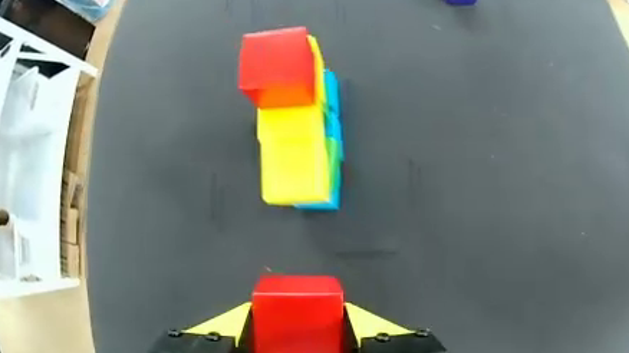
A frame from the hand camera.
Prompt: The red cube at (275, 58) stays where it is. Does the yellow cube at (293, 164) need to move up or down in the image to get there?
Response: Up.

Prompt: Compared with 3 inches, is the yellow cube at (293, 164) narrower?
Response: Yes.

